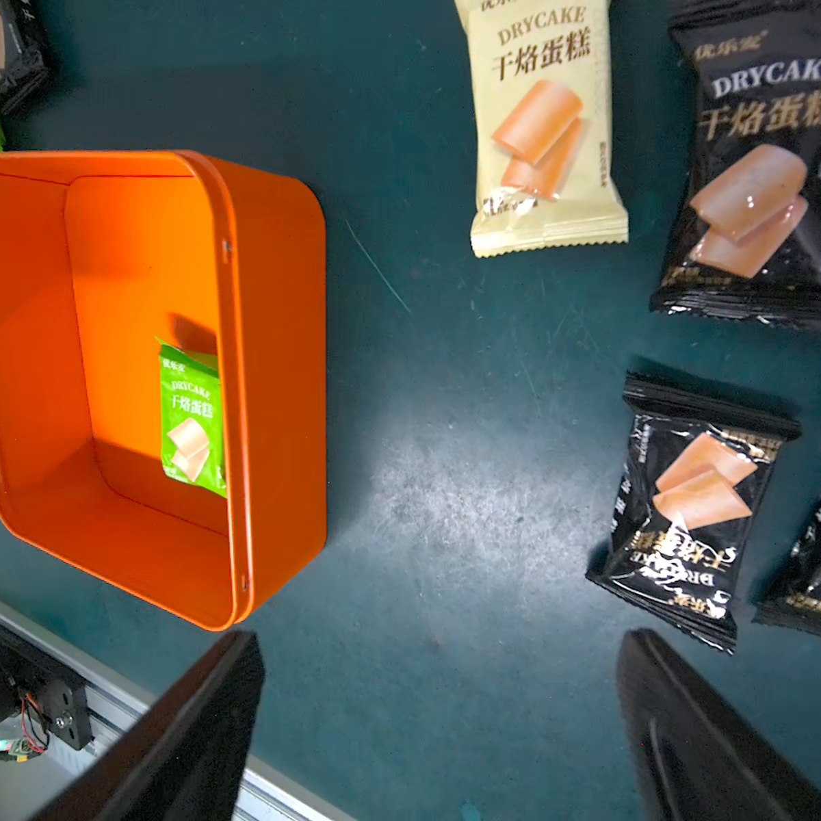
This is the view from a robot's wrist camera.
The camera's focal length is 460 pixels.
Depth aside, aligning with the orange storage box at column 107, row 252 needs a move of 0.191 metres to the left and 0.042 metres up.
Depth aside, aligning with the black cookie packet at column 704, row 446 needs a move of 0.088 metres to the right and 0.008 metres up.
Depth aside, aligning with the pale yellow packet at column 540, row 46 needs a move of 0.032 metres to the right and 0.117 metres up.
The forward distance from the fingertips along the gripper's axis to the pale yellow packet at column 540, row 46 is 0.119 metres.
